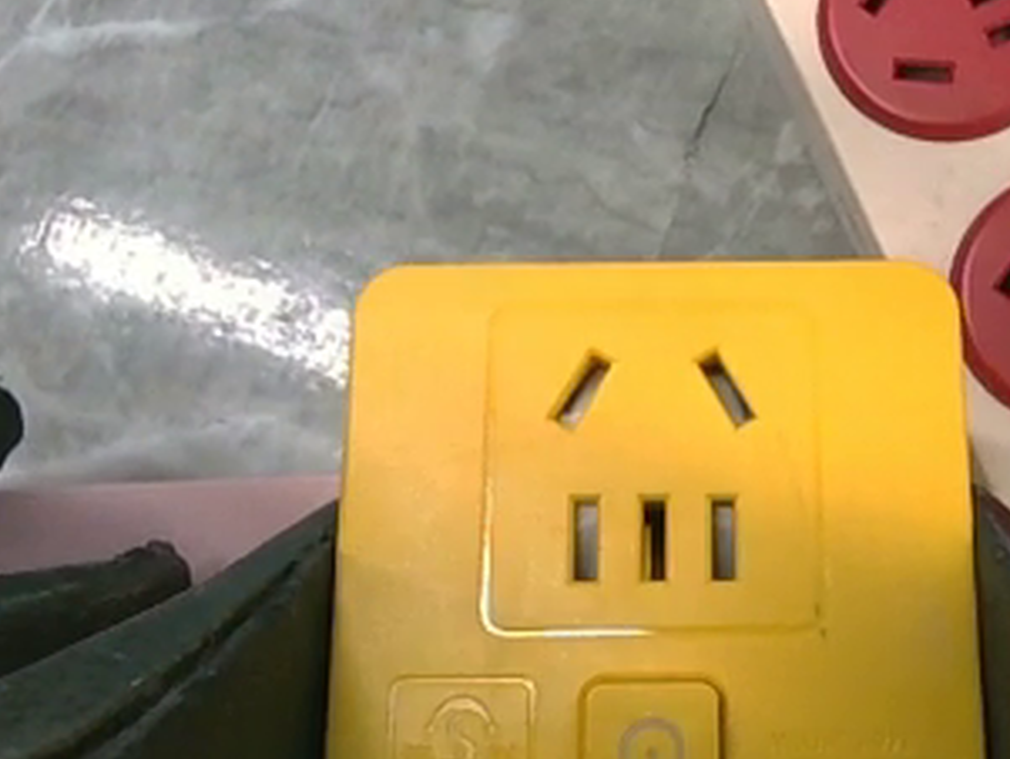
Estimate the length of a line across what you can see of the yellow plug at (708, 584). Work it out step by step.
True size ≈ 5.6 cm
Edge pixels: (337, 584), (971, 584)
Size in the image = 971 - 337 = 634 px
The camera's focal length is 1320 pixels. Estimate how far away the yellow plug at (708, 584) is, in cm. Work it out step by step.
Distance from the camera = focal length * true size / size in the image = 1320 * 5.6 / 634 = 11.7 cm
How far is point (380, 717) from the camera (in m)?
0.113
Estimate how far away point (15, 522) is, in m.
0.187
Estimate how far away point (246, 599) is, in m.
0.109
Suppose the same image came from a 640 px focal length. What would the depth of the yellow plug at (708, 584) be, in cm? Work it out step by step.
Distance from the camera = focal length * true size / size in the image = 640 * 5.6 / 634 = 5.7 cm
